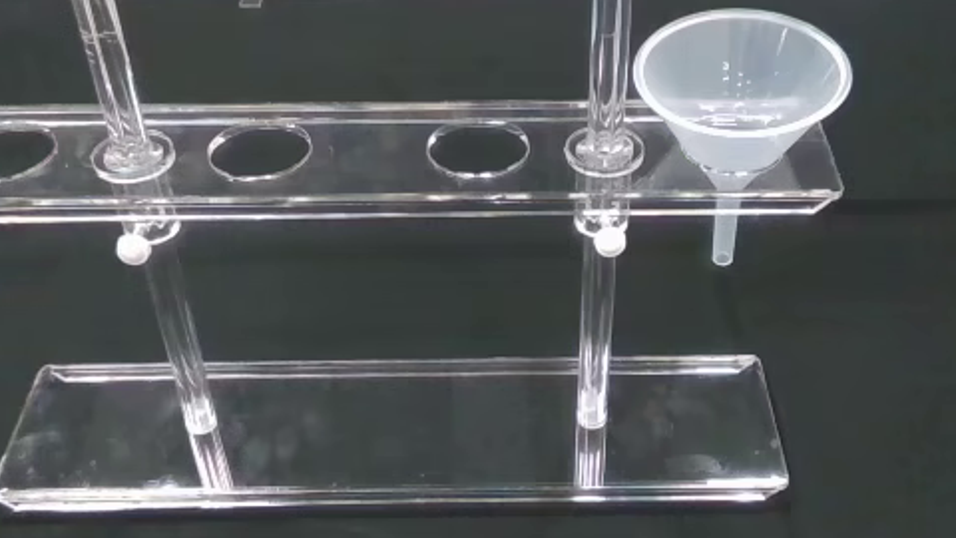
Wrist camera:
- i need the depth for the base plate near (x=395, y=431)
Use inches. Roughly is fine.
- Looking through the camera, the base plate near (x=395, y=431) is about 26 inches away.
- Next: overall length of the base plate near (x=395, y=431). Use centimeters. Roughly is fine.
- The object referred to as the base plate near (x=395, y=431) is roughly 41 centimeters long.
